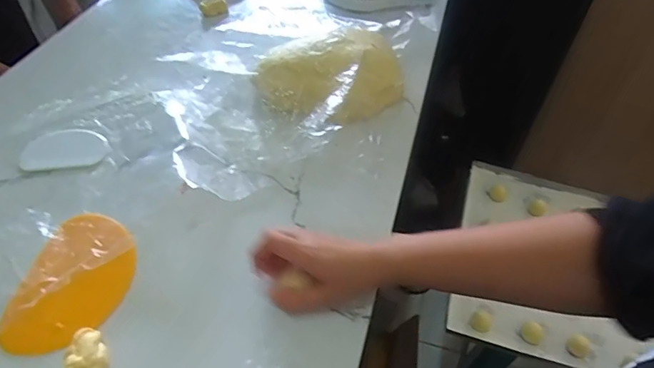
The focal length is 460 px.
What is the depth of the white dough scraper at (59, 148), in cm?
58.5
